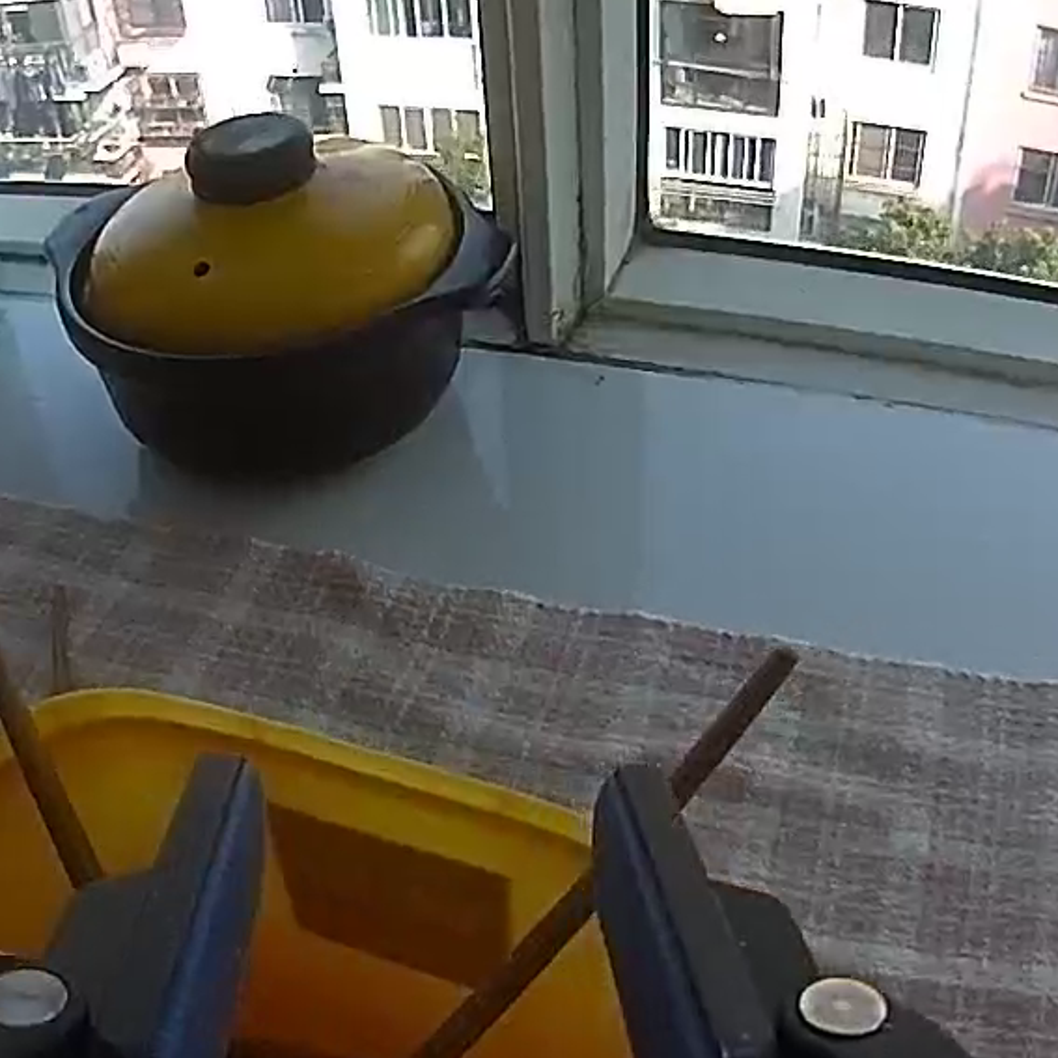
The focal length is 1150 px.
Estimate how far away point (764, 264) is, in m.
0.501
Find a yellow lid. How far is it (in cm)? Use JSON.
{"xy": [273, 243], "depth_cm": 40.3}
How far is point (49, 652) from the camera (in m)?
0.393
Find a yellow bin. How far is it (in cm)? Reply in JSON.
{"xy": [407, 876], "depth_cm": 20.1}
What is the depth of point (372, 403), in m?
0.425
